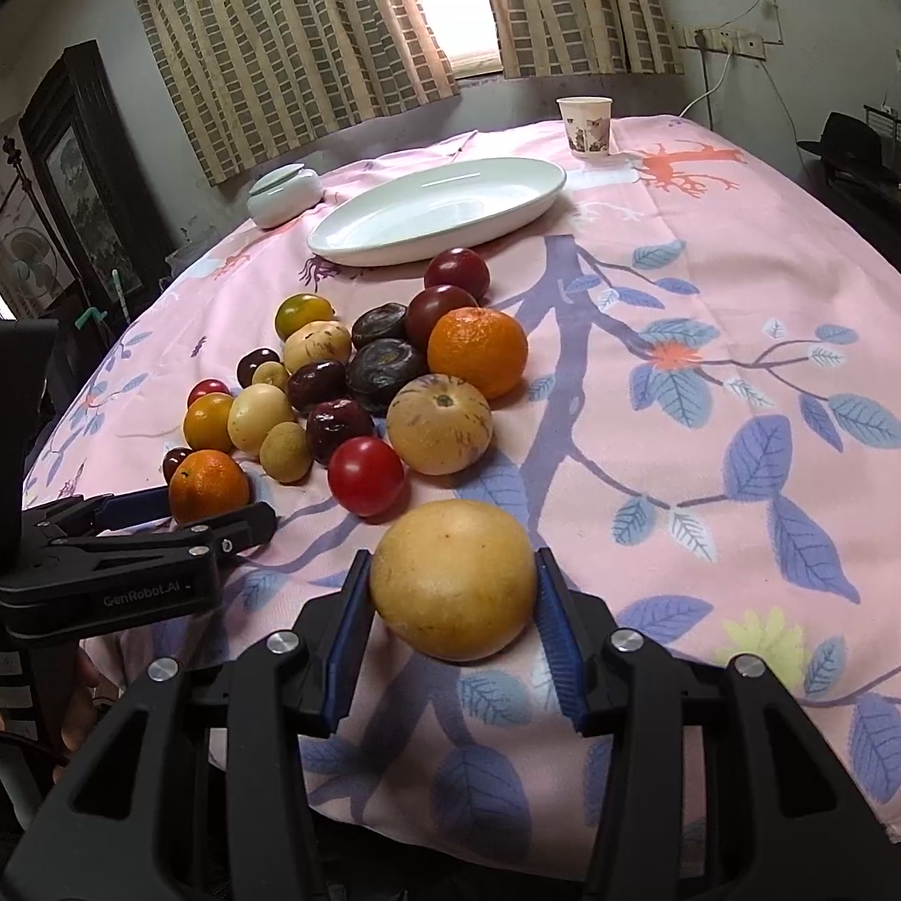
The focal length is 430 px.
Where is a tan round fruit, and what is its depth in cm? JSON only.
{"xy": [452, 570], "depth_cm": 9.5}
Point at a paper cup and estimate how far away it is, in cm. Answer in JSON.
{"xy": [587, 117], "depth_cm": 38.9}
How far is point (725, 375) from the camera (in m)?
0.164
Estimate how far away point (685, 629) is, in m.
0.097
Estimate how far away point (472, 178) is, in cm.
41.9
